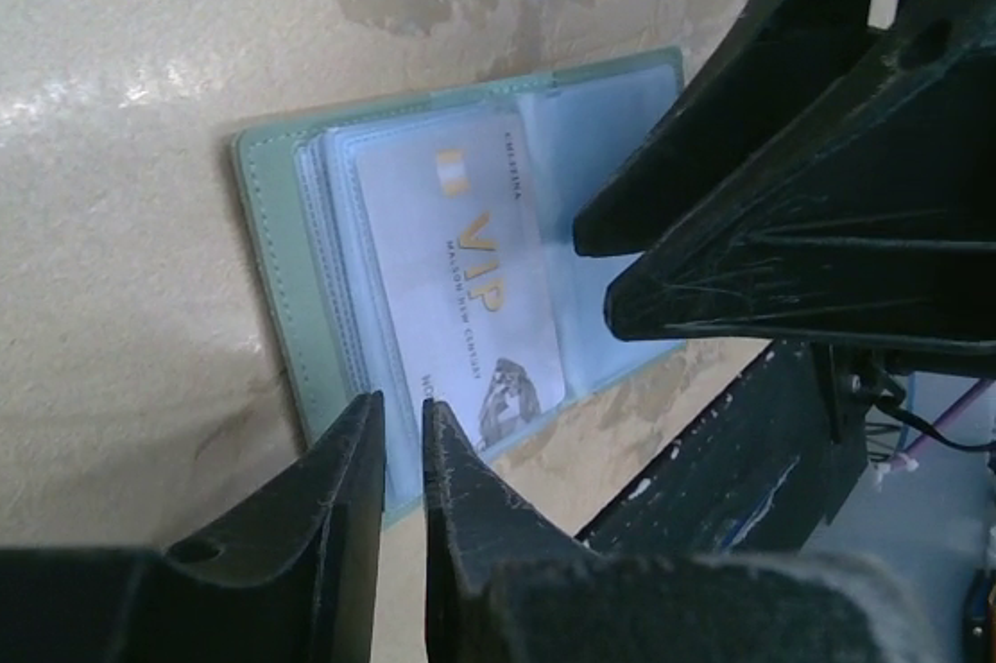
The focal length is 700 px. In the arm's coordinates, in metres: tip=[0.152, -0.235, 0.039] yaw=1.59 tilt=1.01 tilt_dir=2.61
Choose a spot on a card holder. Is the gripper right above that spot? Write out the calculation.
Card holder: pixel (584, 117)
Where the gripper would land: (340, 398)
Gap right in the picture ≈ 0.074 m
Gap up in the picture ≈ 0.076 m
Picture right, in the arm's axes = (cos(yaw), sin(yaw)) = (cos(1.59), sin(1.59)) = (-0.019, 1.000)
Picture up, in the arm's axes = (-sin(yaw), cos(yaw)) = (-1.000, -0.019)
Move = gap right · picture right + gap up · picture up = 0.074 · (-0.019, 1.000) + 0.076 · (-1.000, -0.019) = (-0.077, 0.073) m
Goal = tip + move = (0.152, -0.235) + (-0.077, 0.073) = (0.075, -0.162) m
Distance to move = √((-0.077)² + 0.073²) = 0.106 m
Lined up (within 0.02 m)? 0.106 ≥ 0.02, so no
